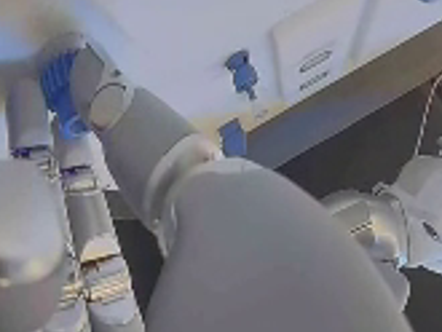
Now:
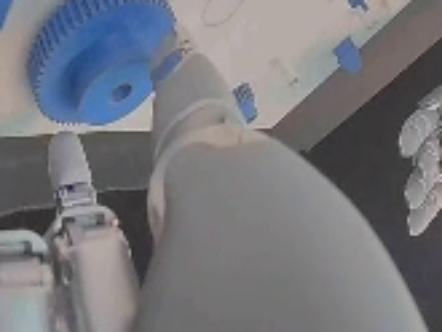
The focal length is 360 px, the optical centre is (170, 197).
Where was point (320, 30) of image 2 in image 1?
[202, 107]
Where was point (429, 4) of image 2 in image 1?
[329, 102]
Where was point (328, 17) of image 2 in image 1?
[211, 95]
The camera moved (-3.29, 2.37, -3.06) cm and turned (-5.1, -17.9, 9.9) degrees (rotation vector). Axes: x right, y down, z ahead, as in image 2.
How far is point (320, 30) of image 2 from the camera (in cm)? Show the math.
Match in image 1: (202, 107)
Lens distortion: too large to triangulate
Estimated depth ~ 24.6 cm
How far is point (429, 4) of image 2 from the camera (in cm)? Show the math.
Match in image 1: (329, 102)
Lens distortion: too large to triangulate
Estimated depth ~ 33.6 cm
